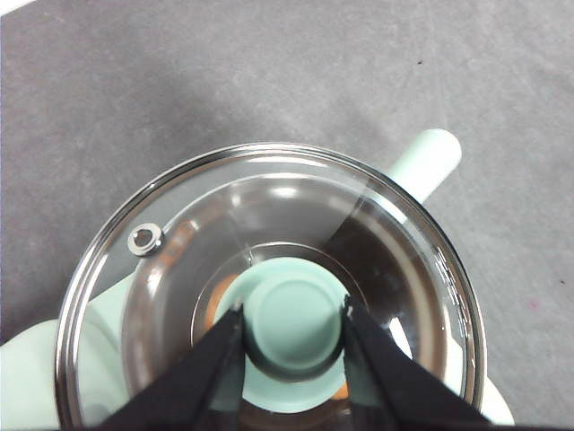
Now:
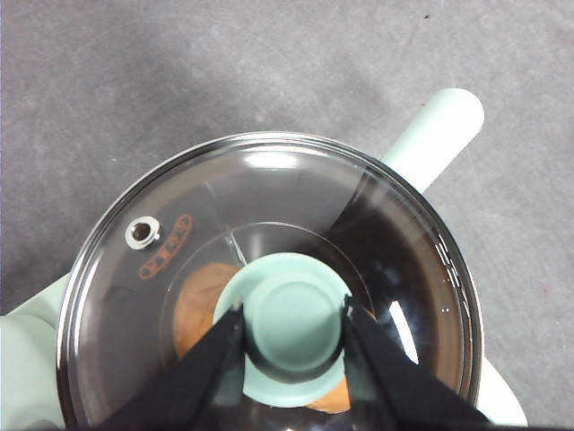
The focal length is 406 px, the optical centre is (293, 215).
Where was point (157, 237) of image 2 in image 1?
moved
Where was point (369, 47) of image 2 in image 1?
[369, 90]
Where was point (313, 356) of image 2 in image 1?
moved
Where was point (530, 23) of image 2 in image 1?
[514, 65]
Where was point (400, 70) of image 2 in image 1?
[397, 109]
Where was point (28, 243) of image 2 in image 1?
[76, 262]
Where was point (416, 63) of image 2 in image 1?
[411, 103]
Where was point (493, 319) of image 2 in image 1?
[486, 330]
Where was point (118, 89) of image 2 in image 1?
[153, 130]
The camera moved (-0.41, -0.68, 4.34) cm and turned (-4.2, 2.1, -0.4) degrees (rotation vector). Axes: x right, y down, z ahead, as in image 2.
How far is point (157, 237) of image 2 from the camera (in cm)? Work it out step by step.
Same point in image 1: it moved, so can't triangulate
Depth ≈ 16.2 cm
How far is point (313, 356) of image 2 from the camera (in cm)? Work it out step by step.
Same point in image 1: it moved, so can't triangulate
Depth ≈ 10.8 cm
